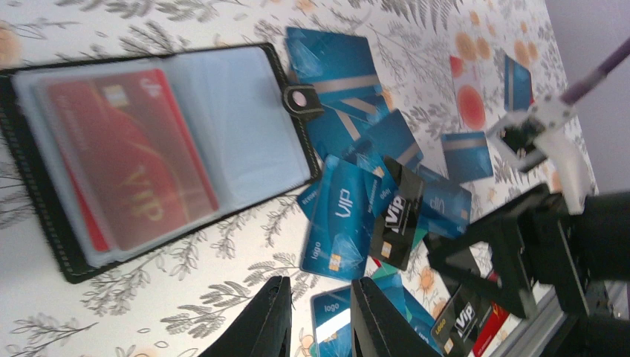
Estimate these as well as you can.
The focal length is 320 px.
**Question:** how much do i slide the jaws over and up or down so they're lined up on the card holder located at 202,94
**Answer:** left: 71mm, up: 36mm

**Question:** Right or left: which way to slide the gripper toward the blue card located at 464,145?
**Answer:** right

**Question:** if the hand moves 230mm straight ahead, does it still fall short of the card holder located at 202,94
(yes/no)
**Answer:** no

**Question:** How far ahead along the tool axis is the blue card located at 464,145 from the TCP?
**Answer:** about 260mm

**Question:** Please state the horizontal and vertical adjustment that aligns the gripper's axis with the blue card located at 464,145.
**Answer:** right: 156mm, down: 44mm

